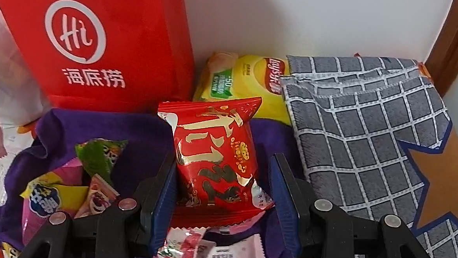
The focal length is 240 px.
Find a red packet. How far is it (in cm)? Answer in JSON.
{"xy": [217, 163], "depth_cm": 10.4}
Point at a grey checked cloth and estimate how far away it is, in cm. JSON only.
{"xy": [349, 107], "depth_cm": 28.7}
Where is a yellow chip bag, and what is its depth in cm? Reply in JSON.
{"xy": [228, 77], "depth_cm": 31.7}
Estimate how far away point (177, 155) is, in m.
0.11
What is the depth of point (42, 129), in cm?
26.7
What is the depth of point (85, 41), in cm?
22.2
